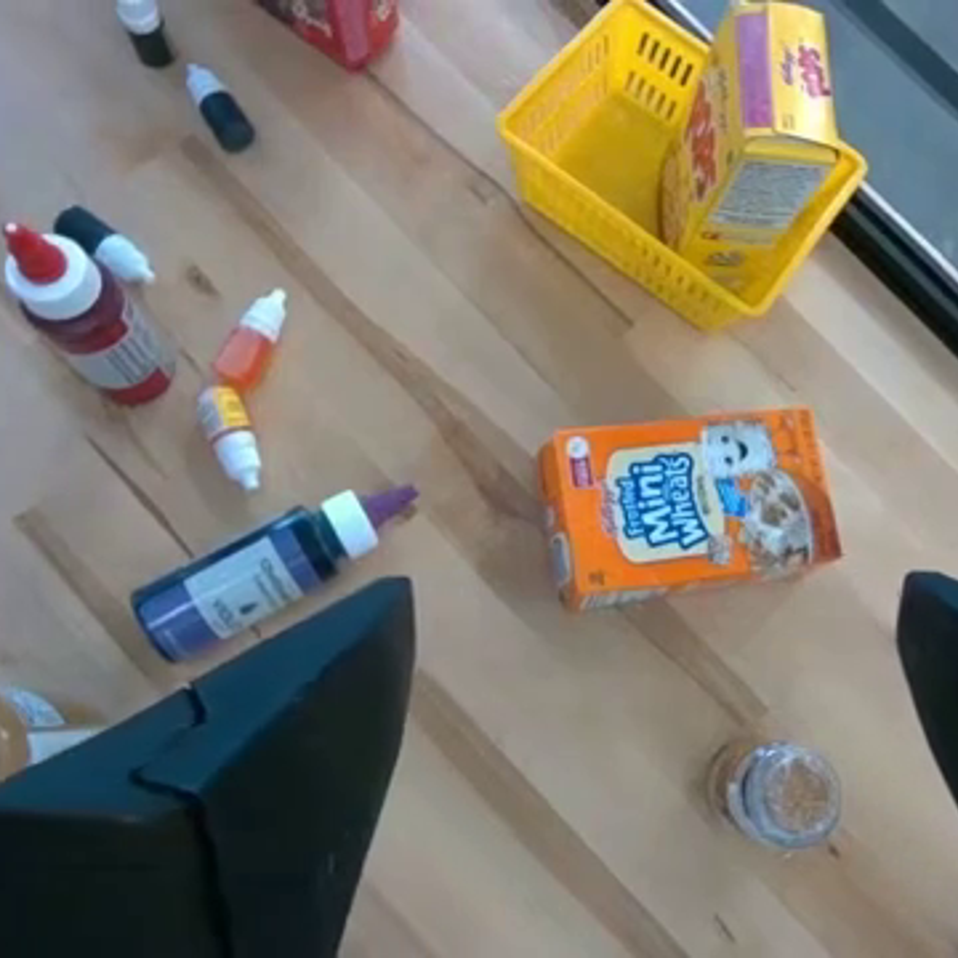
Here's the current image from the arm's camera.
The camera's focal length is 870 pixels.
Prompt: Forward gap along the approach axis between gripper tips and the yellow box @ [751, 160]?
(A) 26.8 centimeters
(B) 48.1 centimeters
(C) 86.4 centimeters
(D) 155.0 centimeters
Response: (A) 26.8 centimeters

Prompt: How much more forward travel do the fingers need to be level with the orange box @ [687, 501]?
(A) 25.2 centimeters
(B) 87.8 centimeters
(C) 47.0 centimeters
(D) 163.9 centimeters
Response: (A) 25.2 centimeters

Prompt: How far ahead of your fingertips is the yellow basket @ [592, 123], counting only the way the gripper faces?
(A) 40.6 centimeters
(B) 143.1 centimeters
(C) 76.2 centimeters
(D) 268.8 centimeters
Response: (A) 40.6 centimeters

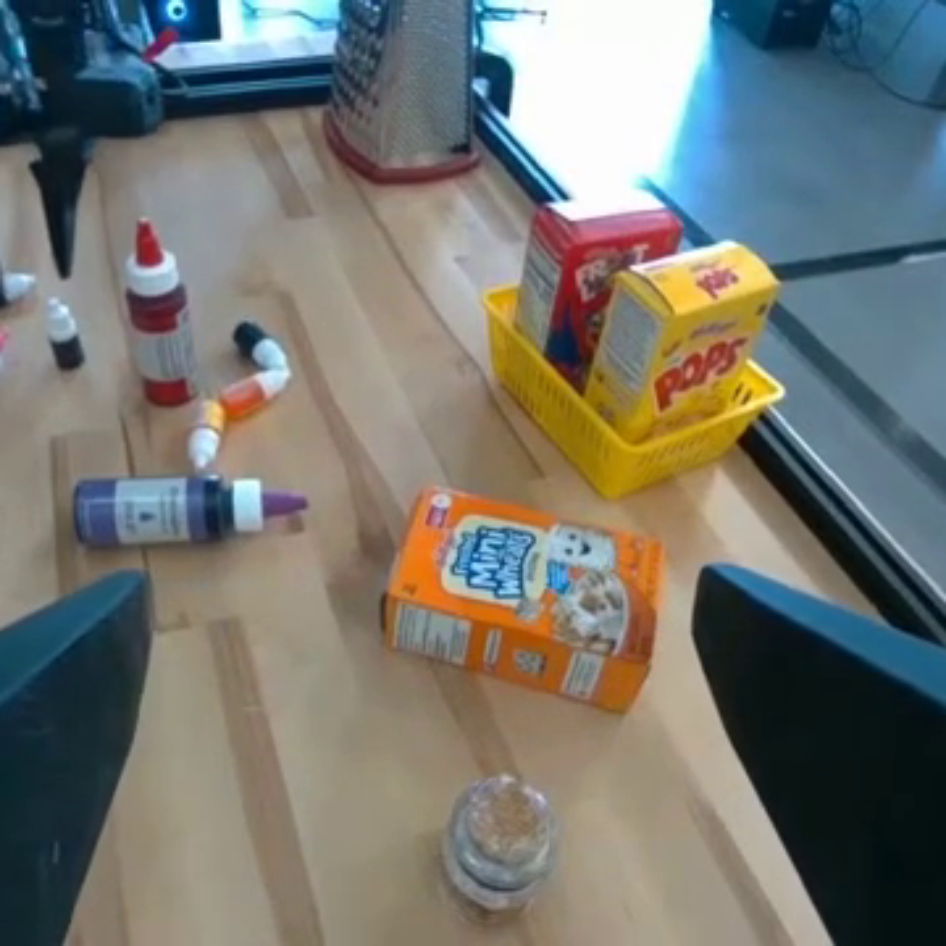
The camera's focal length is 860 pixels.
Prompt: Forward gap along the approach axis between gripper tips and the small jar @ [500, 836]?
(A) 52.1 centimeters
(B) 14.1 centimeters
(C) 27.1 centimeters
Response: (B) 14.1 centimeters

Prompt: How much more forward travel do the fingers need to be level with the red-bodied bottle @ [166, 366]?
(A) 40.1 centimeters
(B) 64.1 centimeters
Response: (A) 40.1 centimeters

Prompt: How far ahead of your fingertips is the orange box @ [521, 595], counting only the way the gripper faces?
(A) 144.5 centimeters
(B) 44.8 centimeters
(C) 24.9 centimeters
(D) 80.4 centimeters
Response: (C) 24.9 centimeters

